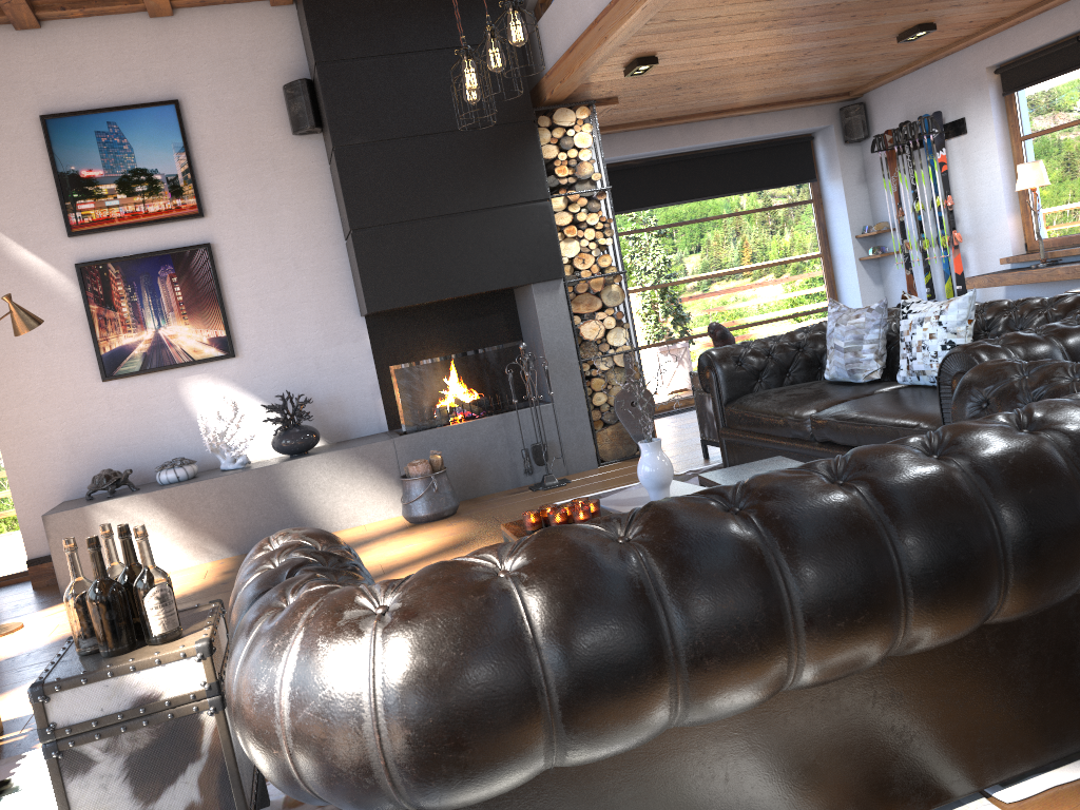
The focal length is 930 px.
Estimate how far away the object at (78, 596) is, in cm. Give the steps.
Endpoints: (72, 537), (84, 655)
Physical size ≈ 29.0 cm
Apparent size = √((84 − 72)² + (655 − 537)²) = 119 px
Distance = focal length × physical size / apparent size = 930 × 29.0 / 119 = 226.6 cm
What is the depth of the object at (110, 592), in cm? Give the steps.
Endpoints: (91, 536), (120, 655)
Physical size ≈ 29.1 cm
Apparent size = √((120 − 91)² + (655 − 536)²) = 122 px
Distance = focal length × physical size / apparent size = 930 × 29.1 / 122 = 221.8 cm
